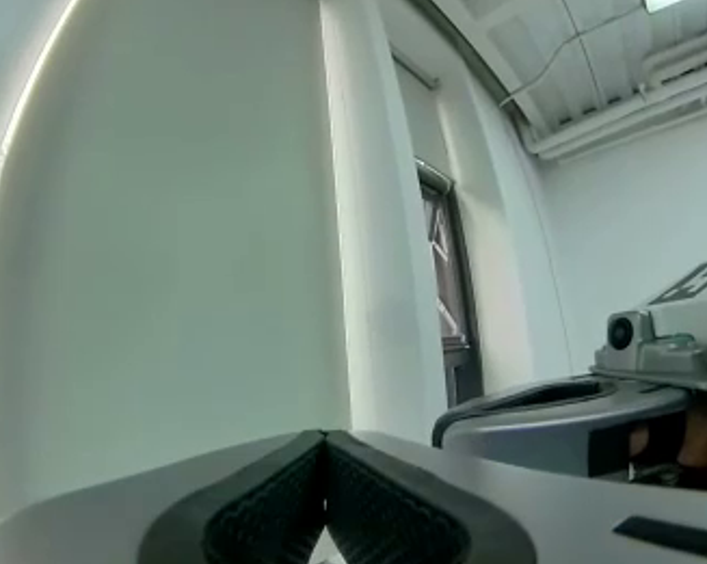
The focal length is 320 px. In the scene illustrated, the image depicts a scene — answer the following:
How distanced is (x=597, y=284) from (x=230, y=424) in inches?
102.91

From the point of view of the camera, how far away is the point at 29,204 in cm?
36.6

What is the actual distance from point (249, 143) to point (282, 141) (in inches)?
3.97

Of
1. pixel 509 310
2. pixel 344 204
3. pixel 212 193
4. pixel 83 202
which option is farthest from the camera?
pixel 509 310

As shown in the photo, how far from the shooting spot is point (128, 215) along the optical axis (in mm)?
488

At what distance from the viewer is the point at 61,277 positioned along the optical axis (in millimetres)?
394

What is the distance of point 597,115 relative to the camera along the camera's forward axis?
1912 mm

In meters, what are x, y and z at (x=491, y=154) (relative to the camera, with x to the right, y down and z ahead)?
(0.661, -0.598, 1.439)

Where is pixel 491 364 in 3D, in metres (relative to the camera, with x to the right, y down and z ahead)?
(0.599, 0.353, 1.347)

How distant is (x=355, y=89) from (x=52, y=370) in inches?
39.33

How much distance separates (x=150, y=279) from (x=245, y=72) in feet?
1.99

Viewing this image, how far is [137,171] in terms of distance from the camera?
0.51 m

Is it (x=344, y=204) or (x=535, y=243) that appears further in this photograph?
(x=535, y=243)

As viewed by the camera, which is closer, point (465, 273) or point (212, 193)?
point (212, 193)

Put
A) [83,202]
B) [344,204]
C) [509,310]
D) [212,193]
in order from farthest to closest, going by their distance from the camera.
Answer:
[509,310]
[344,204]
[212,193]
[83,202]

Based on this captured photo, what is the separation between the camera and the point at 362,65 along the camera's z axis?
887 millimetres

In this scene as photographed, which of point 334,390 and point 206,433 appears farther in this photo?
point 334,390

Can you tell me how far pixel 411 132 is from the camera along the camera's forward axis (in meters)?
1.34

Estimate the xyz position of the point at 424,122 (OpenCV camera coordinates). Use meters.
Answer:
(0.351, -0.763, 1.460)

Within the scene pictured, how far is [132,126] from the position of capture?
51.1 centimetres

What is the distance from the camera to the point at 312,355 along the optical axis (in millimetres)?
716

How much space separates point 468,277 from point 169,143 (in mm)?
1286

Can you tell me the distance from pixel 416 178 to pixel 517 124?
6.787 ft
